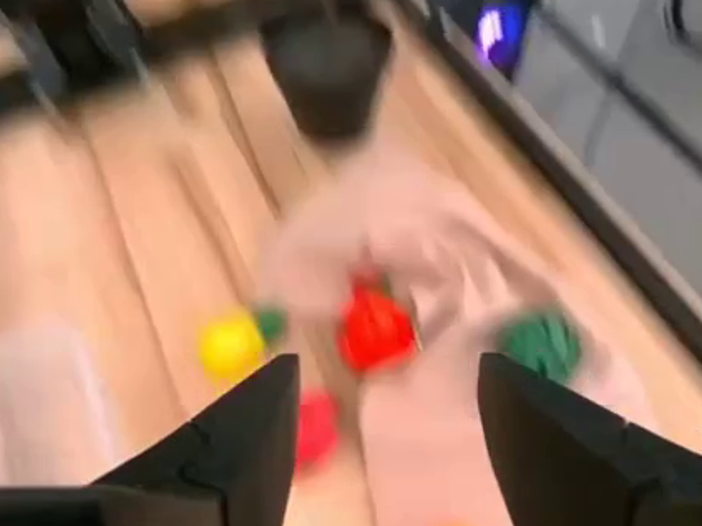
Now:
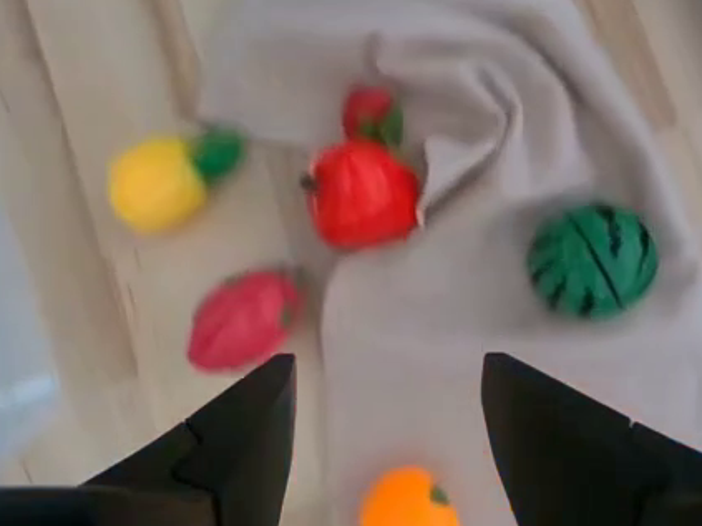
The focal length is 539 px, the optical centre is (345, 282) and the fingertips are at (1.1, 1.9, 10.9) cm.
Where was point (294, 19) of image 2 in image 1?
[314, 232]
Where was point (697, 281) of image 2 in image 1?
[613, 356]
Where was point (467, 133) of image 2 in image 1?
[435, 283]
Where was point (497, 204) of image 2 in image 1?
[466, 328]
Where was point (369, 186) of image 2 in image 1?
[380, 318]
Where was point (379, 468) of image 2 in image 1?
out of view
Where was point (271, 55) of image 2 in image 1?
[301, 257]
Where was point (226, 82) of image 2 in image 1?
[272, 278]
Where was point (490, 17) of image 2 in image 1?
[434, 213]
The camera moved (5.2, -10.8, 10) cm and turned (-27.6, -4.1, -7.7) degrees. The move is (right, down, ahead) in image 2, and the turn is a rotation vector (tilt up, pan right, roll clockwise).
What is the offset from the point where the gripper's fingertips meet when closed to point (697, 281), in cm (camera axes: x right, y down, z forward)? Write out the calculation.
Same point in image 1: (613, 356)
Lens distortion: small
Without the rotation = (613, 356) rotated by (27.6, 4.1, 7.7) degrees = (679, 129)
Shift in y = 129 - 281 = -152 px
Pixels from centre = 129 - 282 = -153 px
Depth = (focal length * move down - pixels from centre * move ahead) / shift = (539 * (-10.8) - (-153) * 10) / (-152) = (-5821.2 - (-1530)) / (-152) = -4291.2 / (-152) = 28.2 cm
Right of the camera ~ 18.6 cm
Down from the camera ~ -0.1 cm
Offset = (right, down, depth) - fingertips = (18.6, -0.1, 28.2) - (1.1, 1.9, 10.9) = (17.5, -2.0, 17.3) cm
Between the fingers? no
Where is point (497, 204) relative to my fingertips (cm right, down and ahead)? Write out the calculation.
Same point in image 1: (466, 328)
Lens distortion: small
Without the rotation = (466, 328) rotated by (27.6, 4.1, 7.7) degrees = (529, 76)
Shift in y = 76 - 204 = -128 px
Pixels from centre = 76 - 282 = -206 px
Depth = (focal length * move down - pixels from centre * move ahead) / shift = (539 * (-10.8) - (-206) * 10) / (-128) = (-5821.2 - (-2060)) / (-128) = -3761.2 / (-128) = 29.4 cm
Right of the camera = (x - centre x) * depth / focal length = (497 - 345) * 29.4 / 539 = 8.3 cm
Down from the camera = (y - centre y) * depth / focal length = (204 - 282) * 29.4 / 539 = -4.3 cm
Offset = (right, down, depth) - fingertips = (8.3, -4.3, 29.4) - (1.1, 1.9, 10.9) = (7.2, -6.2, 18.5) cm
Between the fingers? no
